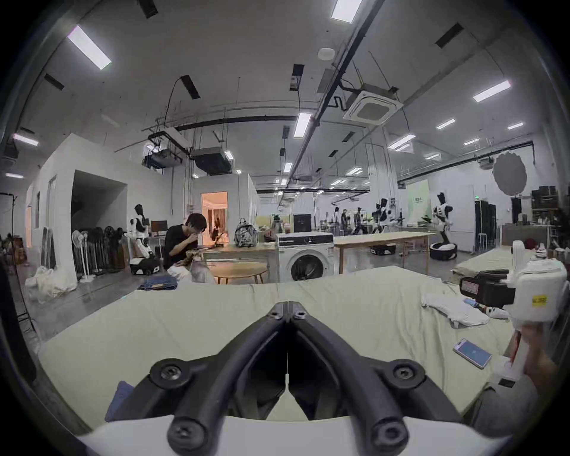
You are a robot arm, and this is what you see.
Operator: dist point [270, 168] to point [357, 238]?
A: 1.80 m
B: 3.77 m
C: 7.90 m
Robot: C
Operator: Is point [270, 168] at less than 5.4 m from the camera?
A: No
B: Yes
Robot: A
Operator: Tell me the distance between point [385, 207] and point [304, 166].
A: 17.44 m
B: 29.76 m
C: 6.00 m
D: 10.23 m
Robot: C
